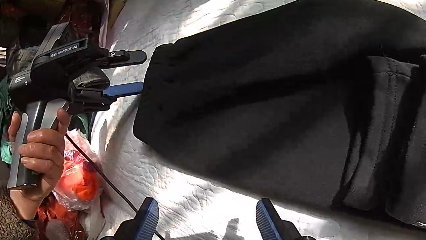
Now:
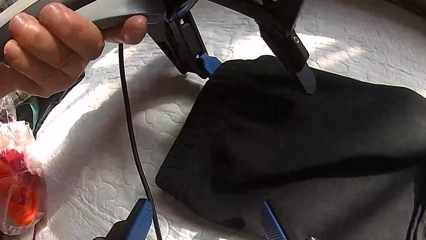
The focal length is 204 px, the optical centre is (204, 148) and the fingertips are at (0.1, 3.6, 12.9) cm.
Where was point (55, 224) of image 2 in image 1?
[112, 195]
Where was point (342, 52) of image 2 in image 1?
out of view
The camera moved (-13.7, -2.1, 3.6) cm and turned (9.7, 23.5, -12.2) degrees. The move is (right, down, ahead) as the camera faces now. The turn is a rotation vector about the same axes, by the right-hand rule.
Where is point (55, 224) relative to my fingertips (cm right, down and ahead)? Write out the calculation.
In image 1: (112, 195)
Lens distortion: too large to triangulate
Depth ≈ 20.4 cm
Right of the camera ≈ -20.1 cm
Down from the camera ≈ 10.2 cm
From the fingertips = (right, down, depth) − fingertips = (-20.1, 10.2, 20.4) − (0.1, 3.6, 12.9) = (-20.2, 6.6, 7.5) cm
Between the fingers? no
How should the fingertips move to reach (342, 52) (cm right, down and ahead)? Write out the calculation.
In image 1: out of view, so can't triangulate
Depth ≈ 16.5 cm
Right of the camera ≈ 15.0 cm
Down from the camera ≈ -10.4 cm
From the fingertips = (right, down, depth) − fingertips = (15.0, -10.4, 16.5) − (0.1, 3.6, 12.9) = (14.9, -14.0, 3.6) cm
Between the fingers? no
